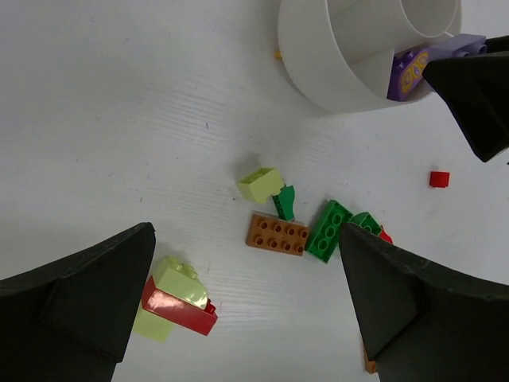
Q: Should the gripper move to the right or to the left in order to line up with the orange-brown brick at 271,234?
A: Right.
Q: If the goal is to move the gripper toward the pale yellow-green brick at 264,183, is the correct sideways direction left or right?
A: Right.
